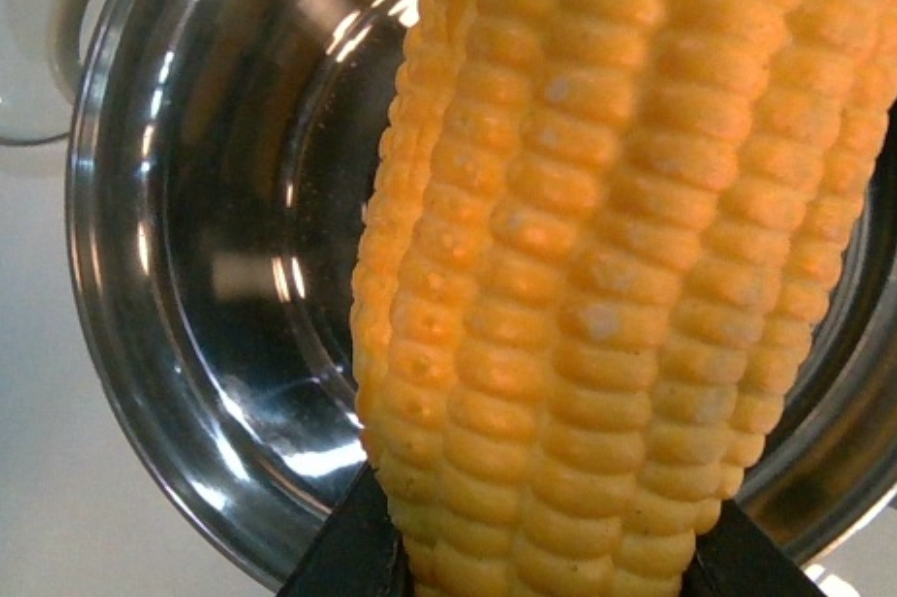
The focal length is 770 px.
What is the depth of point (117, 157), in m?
0.223
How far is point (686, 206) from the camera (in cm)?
6.4
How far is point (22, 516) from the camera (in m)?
0.394
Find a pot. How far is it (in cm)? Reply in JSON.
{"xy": [241, 64], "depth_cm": 24.6}
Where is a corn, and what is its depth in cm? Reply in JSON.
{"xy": [659, 45], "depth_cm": 6.3}
